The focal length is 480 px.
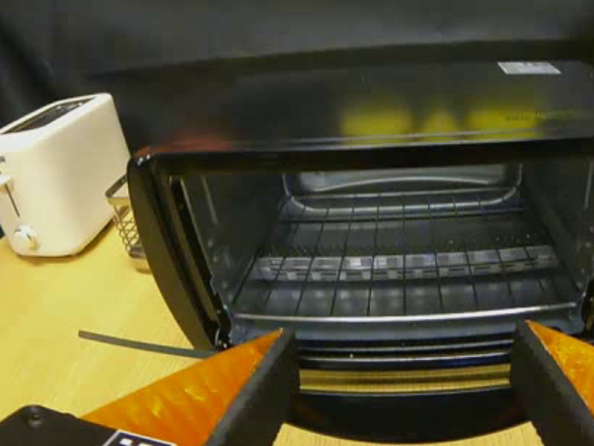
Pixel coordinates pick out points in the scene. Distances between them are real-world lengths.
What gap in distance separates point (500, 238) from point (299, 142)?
0.20 m

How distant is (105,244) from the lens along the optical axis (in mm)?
498

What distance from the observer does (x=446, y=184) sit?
402 mm

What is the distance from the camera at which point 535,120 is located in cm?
20.5

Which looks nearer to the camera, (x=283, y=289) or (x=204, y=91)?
(x=283, y=289)

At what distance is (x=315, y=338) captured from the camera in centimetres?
29.6

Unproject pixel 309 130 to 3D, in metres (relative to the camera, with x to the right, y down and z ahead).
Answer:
(0.006, -0.054, 0.236)

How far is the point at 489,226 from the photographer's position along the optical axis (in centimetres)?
35.1

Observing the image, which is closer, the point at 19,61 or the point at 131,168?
the point at 131,168

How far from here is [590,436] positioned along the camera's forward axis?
0.08 m

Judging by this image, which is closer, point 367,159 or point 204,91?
point 367,159

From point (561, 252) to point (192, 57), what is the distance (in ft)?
1.78

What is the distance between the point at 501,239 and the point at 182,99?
19.44 inches

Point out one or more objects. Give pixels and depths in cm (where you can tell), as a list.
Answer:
- dark door handle (389, 410)
- white toaster (51, 172): 43.7 cm
- black electric oven (418, 198): 40.4 cm

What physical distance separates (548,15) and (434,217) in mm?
397

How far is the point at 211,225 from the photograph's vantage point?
0.30 meters

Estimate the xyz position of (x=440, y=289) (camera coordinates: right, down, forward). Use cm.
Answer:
(9.6, 5.4, 30.6)

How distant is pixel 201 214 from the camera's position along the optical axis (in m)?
0.29
